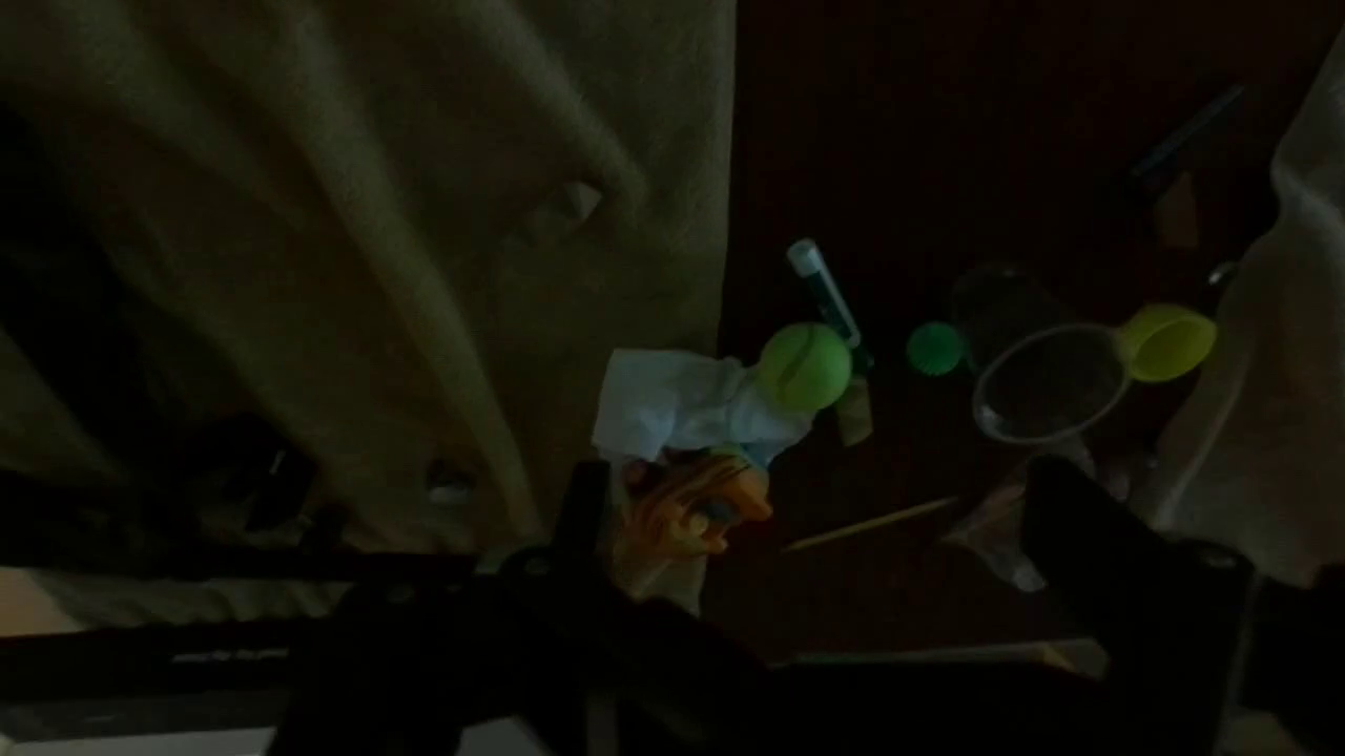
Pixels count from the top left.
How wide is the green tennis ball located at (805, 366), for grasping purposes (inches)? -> About 2.6 inches.
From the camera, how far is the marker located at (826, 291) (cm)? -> I'd estimate 51.6 centimetres.
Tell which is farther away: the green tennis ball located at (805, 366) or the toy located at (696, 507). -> The toy sits farther back.
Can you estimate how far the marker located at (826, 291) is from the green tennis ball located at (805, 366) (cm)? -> It comes to 5.3 centimetres.
